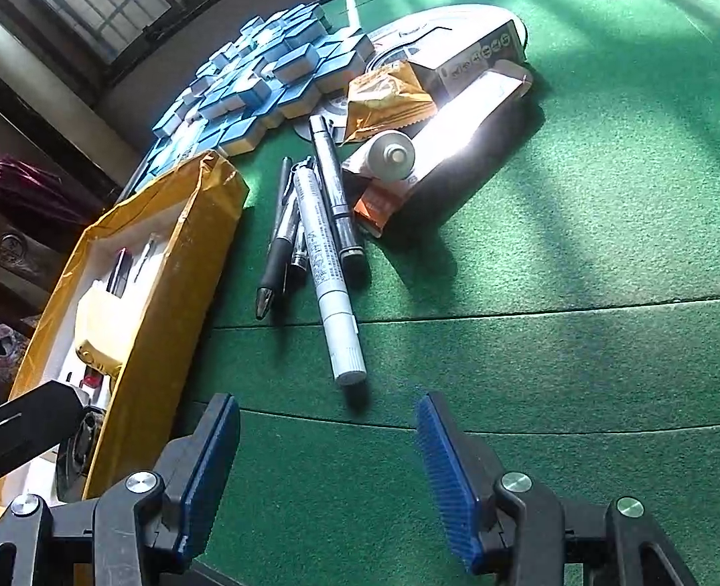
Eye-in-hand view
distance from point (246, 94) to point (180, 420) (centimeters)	32.4
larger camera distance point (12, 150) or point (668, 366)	point (12, 150)
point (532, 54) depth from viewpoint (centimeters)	24.4
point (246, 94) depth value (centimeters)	37.9
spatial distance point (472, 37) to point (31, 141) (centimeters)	188.9
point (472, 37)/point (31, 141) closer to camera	point (472, 37)
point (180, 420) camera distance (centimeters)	21.8
